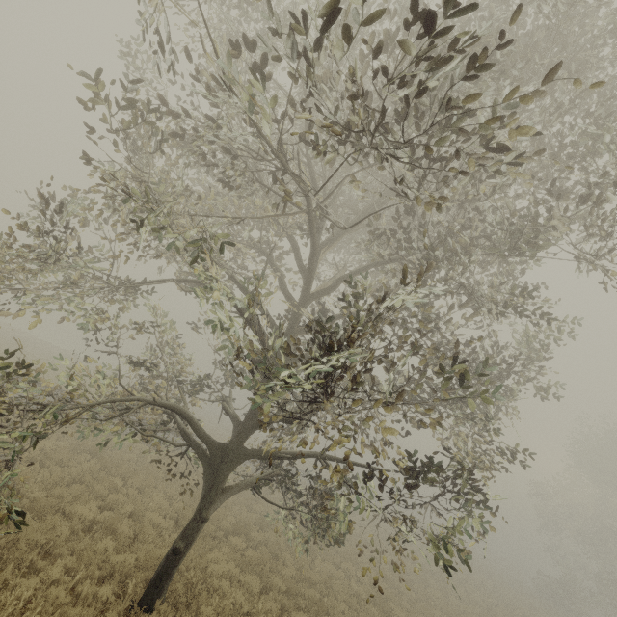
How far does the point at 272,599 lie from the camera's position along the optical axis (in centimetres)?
941

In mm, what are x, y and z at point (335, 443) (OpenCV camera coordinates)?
(377, 1859, 4234)

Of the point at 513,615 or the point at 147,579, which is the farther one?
the point at 513,615

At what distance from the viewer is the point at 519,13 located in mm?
2301

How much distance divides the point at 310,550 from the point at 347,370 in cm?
1399

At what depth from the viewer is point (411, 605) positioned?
13922mm

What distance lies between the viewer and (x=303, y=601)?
10.1 meters

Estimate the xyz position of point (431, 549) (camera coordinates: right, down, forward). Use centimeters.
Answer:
(250, 490, 627)

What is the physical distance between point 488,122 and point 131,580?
36.7 feet

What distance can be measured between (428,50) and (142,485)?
15800 mm

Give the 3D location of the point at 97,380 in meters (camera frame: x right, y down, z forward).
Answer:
(-5.05, 1.72, 7.40)

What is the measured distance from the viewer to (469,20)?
7172 millimetres

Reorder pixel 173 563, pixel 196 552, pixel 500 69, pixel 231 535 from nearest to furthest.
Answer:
pixel 500 69 → pixel 173 563 → pixel 196 552 → pixel 231 535

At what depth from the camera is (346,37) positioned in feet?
8.11

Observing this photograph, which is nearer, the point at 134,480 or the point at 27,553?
the point at 27,553

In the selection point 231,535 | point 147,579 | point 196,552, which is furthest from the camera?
point 231,535

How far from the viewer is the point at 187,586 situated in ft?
25.3

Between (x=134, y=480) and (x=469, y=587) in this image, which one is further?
(x=469, y=587)

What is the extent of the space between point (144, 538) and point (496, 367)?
35.1 ft
